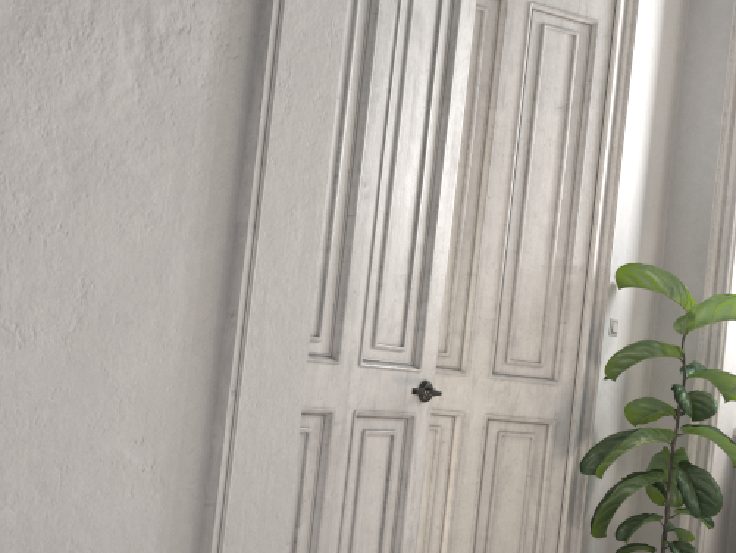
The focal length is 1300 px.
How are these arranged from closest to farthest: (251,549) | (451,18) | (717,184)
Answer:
(251,549) → (451,18) → (717,184)

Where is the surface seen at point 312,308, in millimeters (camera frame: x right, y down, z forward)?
(-185, 105, 4307)

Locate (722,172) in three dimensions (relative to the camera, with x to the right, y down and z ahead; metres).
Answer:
(1.67, -0.49, 6.21)

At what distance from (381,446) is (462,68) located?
1455 millimetres

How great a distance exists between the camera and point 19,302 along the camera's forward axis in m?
3.37

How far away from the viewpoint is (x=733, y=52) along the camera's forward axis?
246 inches

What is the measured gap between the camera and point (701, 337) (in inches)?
243

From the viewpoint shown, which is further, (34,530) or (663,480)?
(663,480)

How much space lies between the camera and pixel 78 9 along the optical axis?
137 inches

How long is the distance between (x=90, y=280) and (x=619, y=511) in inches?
136

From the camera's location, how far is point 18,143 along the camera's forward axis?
11.0 ft

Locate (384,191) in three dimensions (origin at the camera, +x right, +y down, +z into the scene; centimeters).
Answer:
(6, -30, 465)

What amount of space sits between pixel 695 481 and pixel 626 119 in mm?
1627

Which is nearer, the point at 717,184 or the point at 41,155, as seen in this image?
the point at 41,155

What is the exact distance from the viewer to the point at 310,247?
4.28 m

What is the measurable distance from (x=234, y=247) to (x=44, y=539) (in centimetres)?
106

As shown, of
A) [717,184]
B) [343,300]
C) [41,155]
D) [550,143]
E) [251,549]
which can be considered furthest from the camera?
[717,184]

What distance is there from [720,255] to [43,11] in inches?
150

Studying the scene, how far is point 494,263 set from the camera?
556cm

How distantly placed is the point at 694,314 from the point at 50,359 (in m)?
3.21

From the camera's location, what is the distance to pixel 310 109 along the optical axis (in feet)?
13.9

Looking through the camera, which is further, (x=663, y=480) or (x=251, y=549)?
(x=663, y=480)

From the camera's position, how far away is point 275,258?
415 centimetres
